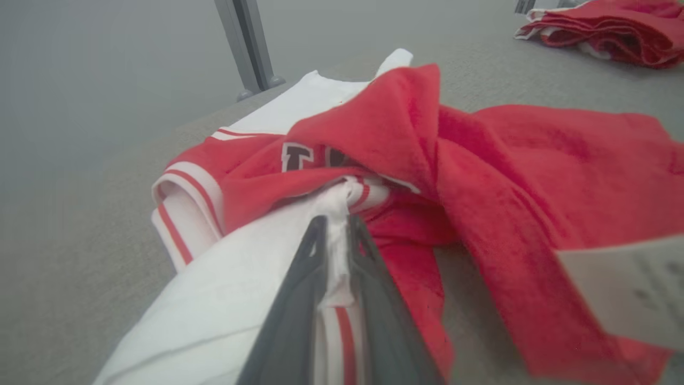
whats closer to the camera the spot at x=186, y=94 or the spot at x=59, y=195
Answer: the spot at x=59, y=195
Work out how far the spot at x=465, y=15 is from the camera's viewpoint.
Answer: 75.3cm
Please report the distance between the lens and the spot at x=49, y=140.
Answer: 37.4cm
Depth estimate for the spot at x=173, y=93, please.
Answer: 44.7cm
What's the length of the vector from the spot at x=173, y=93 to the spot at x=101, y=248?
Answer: 38.3cm
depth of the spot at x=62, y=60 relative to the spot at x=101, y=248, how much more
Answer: 18.5cm
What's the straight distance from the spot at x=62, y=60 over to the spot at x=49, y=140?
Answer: 12.5cm
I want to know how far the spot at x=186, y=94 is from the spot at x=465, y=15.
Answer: 77.5cm
